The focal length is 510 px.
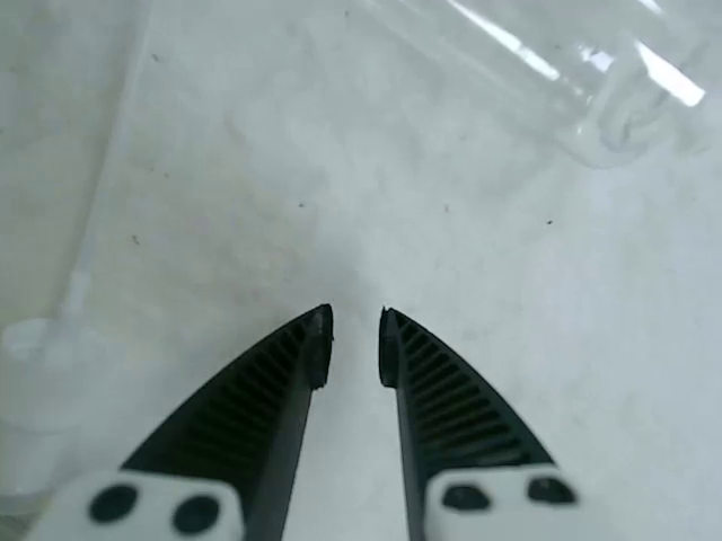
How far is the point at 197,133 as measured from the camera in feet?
0.432

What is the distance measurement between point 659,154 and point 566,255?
40 millimetres

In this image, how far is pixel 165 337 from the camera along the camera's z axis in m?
0.137

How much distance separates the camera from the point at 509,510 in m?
0.073

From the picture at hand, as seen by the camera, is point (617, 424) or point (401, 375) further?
point (617, 424)

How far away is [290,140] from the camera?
5.32 inches

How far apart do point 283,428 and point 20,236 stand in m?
0.087

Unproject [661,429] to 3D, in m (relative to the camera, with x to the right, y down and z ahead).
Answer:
(0.091, 0.050, 0.161)

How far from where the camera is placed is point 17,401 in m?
0.133

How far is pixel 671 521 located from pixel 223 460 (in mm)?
155

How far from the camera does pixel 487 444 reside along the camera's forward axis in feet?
0.293

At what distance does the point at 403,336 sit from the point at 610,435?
0.273ft

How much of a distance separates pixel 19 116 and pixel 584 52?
5.87 inches

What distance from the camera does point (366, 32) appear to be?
0.134m

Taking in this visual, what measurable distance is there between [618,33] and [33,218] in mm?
164

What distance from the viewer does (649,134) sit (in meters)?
0.149

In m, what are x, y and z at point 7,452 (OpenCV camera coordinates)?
(-0.096, 0.048, 0.134)

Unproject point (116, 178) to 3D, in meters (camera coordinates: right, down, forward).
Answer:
(-0.065, -0.024, 0.130)

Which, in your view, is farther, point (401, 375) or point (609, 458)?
point (609, 458)

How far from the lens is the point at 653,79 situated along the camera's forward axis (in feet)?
0.481
